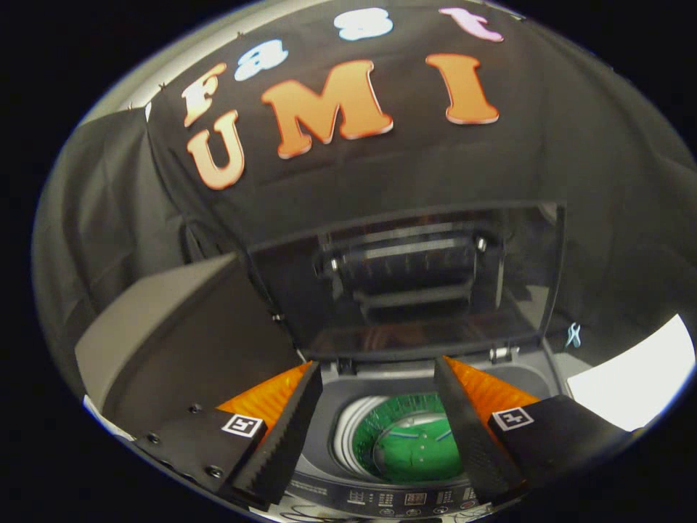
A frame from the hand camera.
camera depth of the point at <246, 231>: 36 in
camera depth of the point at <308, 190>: 29 in
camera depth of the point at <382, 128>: 23 in
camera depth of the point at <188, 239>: 36 in
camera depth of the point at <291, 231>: 34 in
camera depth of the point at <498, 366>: 10 in
